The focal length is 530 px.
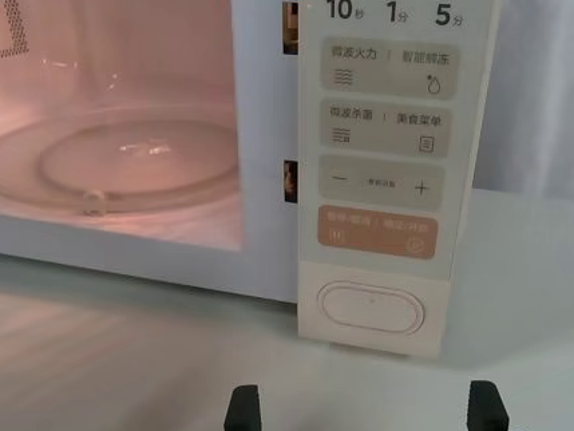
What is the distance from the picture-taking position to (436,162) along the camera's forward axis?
0.232 metres

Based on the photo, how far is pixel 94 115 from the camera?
1.772 feet

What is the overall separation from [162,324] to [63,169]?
16.5 centimetres

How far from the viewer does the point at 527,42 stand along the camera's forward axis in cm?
52.0

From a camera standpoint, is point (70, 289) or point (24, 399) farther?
point (70, 289)

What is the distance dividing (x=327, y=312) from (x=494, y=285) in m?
0.149

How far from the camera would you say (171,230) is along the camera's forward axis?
0.344m

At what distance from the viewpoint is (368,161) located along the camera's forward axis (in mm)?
241

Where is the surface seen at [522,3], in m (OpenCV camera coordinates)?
(0.236, -0.213, 0.508)

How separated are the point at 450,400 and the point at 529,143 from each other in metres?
0.384

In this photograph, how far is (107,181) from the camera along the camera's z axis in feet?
1.312

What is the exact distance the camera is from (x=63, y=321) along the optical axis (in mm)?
337

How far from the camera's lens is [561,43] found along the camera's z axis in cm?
50.9

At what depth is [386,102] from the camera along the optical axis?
0.746 ft

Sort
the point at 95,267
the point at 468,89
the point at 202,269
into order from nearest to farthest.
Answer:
the point at 468,89, the point at 202,269, the point at 95,267

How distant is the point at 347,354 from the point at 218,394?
7.7 cm

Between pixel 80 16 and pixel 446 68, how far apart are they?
45.8cm

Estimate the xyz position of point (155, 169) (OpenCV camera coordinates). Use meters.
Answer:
(-0.100, -0.036, 0.419)

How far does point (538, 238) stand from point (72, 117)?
448 mm

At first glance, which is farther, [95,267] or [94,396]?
[95,267]

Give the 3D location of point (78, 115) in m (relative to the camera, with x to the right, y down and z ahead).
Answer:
(-0.204, -0.098, 0.540)

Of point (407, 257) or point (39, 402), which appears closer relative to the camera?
point (407, 257)

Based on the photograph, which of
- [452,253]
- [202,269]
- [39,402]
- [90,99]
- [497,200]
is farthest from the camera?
[90,99]
